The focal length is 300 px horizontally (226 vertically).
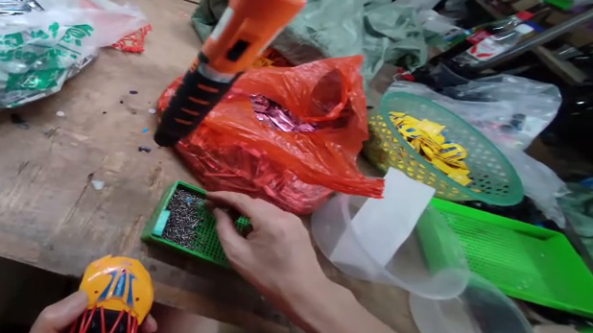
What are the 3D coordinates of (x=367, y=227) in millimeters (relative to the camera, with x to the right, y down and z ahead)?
(79, 98, 497)

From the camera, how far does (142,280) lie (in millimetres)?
279

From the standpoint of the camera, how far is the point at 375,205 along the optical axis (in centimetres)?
49.7

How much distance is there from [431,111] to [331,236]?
43.0 cm

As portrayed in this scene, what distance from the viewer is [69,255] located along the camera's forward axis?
0.264 metres

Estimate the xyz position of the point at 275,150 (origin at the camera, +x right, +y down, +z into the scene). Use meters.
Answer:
(-0.023, -0.023, 0.362)

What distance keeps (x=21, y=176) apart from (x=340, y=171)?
0.375 m

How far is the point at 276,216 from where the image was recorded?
1.005ft

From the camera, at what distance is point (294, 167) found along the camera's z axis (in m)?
0.357

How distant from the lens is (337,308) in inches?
12.16

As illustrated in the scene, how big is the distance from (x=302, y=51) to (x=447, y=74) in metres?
0.683

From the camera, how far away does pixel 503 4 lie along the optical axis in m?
2.570

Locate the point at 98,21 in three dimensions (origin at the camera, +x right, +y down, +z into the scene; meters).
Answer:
(-0.225, -0.233, 0.285)

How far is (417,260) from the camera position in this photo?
600mm

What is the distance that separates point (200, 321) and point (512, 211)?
2.427ft

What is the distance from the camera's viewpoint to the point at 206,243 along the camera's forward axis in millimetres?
358

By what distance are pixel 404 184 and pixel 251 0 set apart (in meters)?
0.422
